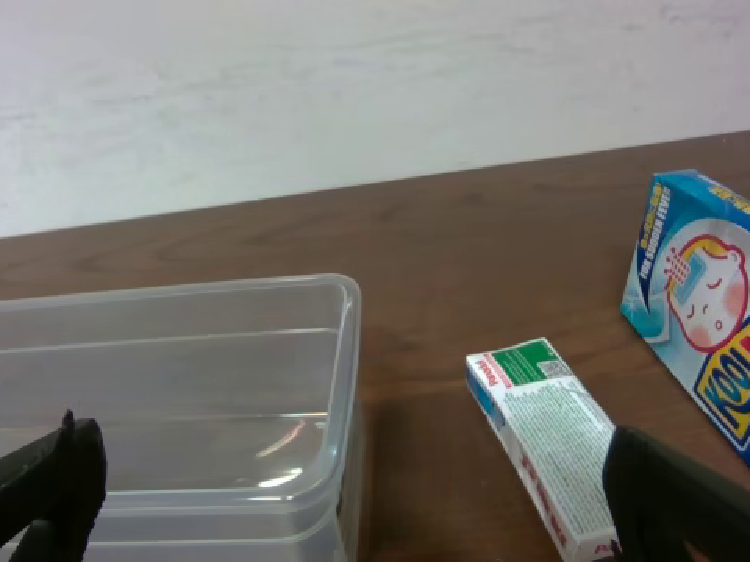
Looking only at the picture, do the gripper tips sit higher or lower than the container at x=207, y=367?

lower

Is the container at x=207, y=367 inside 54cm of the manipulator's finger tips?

yes

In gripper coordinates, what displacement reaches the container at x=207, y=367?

8.8cm left, 10.2cm down, 18.0cm forward

